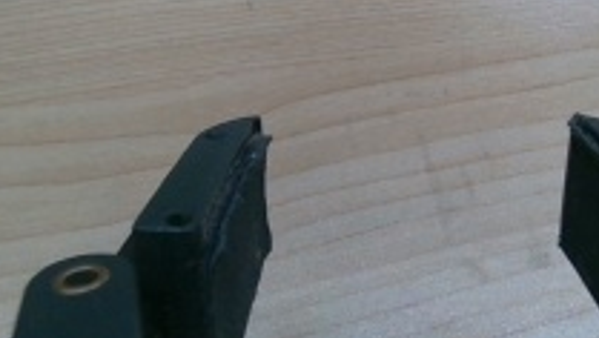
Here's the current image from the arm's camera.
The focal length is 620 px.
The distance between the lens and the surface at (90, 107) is 18.1 cm.
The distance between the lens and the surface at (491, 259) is 15.2 cm.
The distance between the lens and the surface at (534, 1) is 19.2 cm.
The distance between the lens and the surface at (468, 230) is 15.6 cm.
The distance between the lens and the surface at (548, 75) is 17.8 cm.
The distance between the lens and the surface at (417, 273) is 15.1 cm.
